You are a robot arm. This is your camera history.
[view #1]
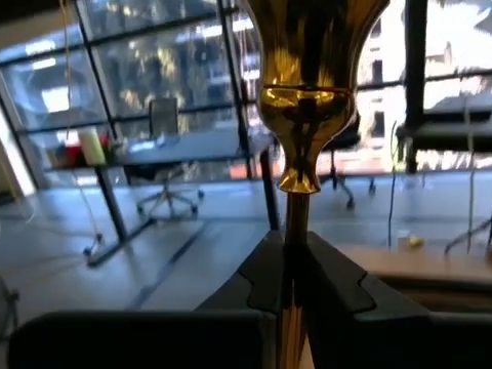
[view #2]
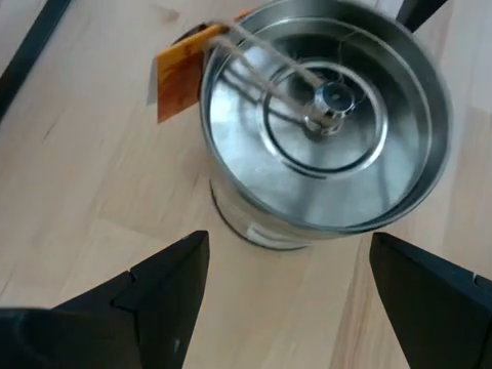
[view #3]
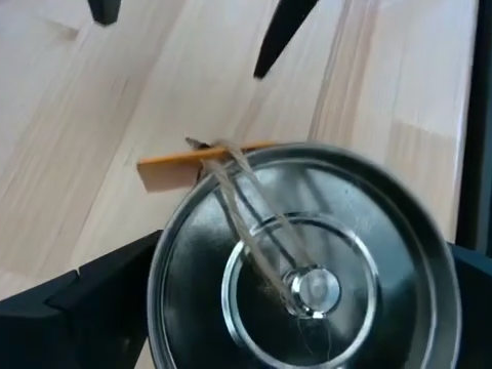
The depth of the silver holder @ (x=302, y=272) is eight centimetres.
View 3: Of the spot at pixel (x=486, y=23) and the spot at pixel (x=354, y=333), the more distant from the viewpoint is the spot at pixel (x=486, y=23).
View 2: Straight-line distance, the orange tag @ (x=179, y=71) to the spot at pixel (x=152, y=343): nine centimetres.
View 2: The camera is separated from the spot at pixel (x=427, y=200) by nineteen centimetres.
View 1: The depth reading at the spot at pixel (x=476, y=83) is two hundred fifty-six centimetres.
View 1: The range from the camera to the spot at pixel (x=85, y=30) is three hundred sixty-five centimetres.
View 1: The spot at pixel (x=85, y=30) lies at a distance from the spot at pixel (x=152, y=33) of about eighty-two centimetres.
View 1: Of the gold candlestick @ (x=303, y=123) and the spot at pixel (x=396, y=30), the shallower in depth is the gold candlestick @ (x=303, y=123).
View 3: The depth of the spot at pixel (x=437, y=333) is eight centimetres.
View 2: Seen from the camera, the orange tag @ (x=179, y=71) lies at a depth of twelve centimetres.
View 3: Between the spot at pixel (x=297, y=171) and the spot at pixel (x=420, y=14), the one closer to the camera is the spot at pixel (x=297, y=171).
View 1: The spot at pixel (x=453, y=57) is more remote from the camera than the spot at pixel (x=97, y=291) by thirty-six centimetres.
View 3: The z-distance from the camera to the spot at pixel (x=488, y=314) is seven centimetres.
